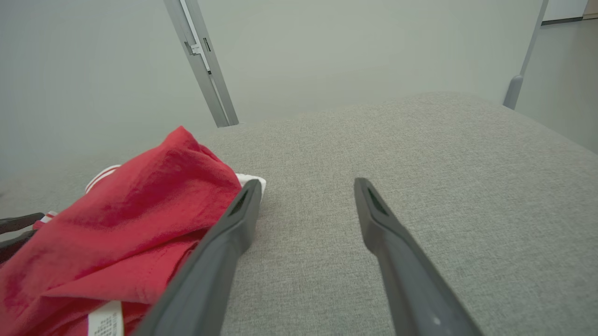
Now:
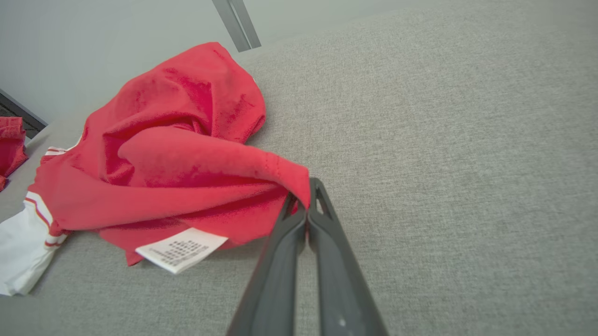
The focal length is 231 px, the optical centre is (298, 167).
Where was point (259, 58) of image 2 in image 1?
[247, 134]
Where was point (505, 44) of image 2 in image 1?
[438, 136]
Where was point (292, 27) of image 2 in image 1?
[267, 108]
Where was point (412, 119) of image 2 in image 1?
[381, 189]
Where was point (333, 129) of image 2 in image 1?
[320, 197]
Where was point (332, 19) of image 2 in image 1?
[302, 105]
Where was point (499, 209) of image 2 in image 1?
[456, 258]
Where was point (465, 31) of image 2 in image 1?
[409, 124]
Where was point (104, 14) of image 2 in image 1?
[88, 81]
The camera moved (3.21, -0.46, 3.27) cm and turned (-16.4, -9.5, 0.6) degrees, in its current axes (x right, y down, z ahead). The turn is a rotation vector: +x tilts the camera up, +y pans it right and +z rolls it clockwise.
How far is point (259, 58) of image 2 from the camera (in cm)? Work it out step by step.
Match in image 1: (247, 134)
Lens distortion: small
With the camera's turn undone = (247, 134) rotated by (16.4, 9.5, -0.6) degrees = (283, 64)
Disparity in x = 283 - 259 = 24 px
Pixels from centre = 283 - 298 = -15 px
Depth = (focal length · move right - pixels from centre · move ahead) / disparity = (231 · 3.21 - (-15) · 3.27) / 24 = (741.51 - (-49.05)) / 24 = 790.56 / 24 = 32.9 cm
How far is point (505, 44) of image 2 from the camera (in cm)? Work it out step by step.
Match in image 1: (438, 136)
Lens distortion: too large to triangulate
Depth ≈ 21.1 cm
